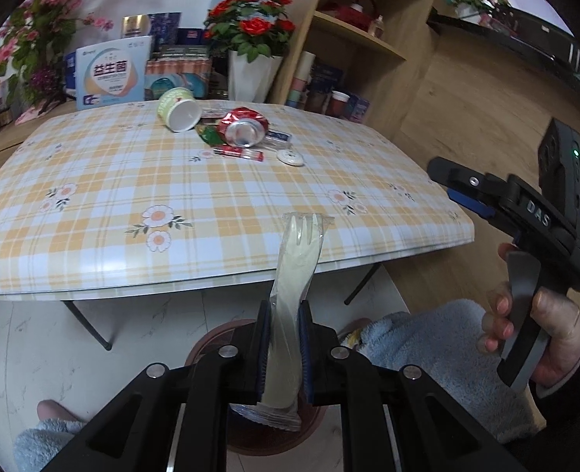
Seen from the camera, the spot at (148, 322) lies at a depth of 59.1 cm.
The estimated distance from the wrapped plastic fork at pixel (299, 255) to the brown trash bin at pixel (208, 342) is 35.4 cm.
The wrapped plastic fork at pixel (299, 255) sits 12.3 cm from the camera.
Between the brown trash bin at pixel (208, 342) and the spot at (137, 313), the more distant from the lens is the spot at (137, 313).
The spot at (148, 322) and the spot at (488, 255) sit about 110.3 cm from each other.
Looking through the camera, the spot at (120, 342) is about 51.2 cm away.
